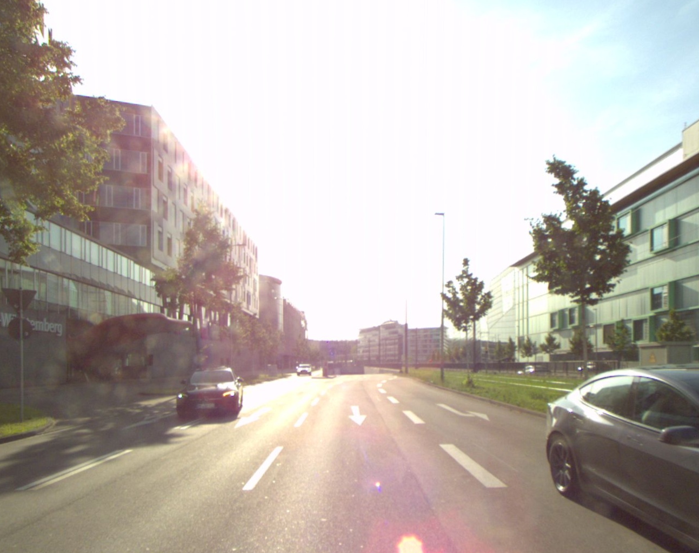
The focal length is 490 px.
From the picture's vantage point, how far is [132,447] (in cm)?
962

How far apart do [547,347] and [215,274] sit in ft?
214

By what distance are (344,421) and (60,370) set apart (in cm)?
2795

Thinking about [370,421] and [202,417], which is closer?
[370,421]

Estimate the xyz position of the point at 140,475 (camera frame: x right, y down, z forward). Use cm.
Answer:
(-321, 304, 703)

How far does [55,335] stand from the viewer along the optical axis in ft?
107

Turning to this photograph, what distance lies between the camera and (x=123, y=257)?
4660 cm

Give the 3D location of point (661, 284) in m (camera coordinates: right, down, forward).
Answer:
(36.95, 1.29, 60.06)

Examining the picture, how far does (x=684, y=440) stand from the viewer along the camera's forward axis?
12.9 ft

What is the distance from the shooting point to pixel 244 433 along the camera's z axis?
1127 cm

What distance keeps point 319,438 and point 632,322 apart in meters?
68.3

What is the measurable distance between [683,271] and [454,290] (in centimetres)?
4606

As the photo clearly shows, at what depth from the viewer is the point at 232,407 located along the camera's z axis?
46.1ft

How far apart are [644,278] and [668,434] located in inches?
2769

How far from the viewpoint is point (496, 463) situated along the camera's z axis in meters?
7.45

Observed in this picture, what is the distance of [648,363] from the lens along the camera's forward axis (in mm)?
9939

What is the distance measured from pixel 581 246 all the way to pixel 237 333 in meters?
31.0

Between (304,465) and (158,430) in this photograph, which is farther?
(158,430)

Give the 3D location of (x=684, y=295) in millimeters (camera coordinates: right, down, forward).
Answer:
(37636, 2476, 56930)

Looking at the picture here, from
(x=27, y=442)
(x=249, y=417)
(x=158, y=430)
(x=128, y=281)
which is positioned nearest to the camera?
(x=27, y=442)

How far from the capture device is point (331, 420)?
13.4 metres

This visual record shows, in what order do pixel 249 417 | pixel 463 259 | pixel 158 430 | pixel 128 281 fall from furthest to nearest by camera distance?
pixel 128 281
pixel 463 259
pixel 249 417
pixel 158 430

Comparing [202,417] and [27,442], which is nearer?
[27,442]
